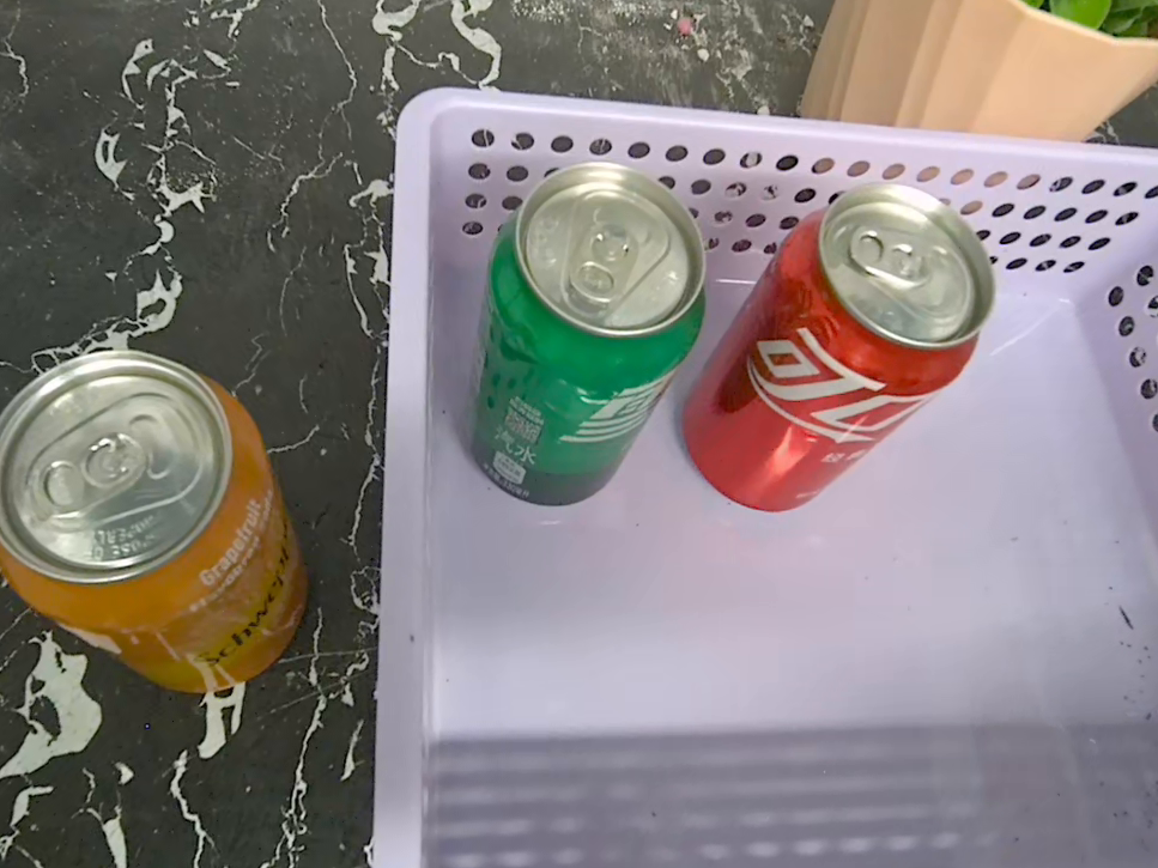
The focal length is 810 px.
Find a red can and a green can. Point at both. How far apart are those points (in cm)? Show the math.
Red can: at (855, 328), depth ≈ 22.8 cm
Green can: at (600, 259), depth ≈ 22.1 cm
Gap in the image plane ≈ 7.5 cm
Depth gap = 22.8 − 22.1 = 0.7 cm
Distance = √(gap in the image plane² + depth gap²) = √(7.5² + 0.7²) = 7.5 cm
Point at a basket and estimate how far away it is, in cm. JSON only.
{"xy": [1095, 668], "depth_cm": 32.0}
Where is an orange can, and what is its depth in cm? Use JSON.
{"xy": [145, 544], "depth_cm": 17.8}
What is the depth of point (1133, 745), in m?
0.311
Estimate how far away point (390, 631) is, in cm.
20.8
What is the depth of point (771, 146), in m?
0.300
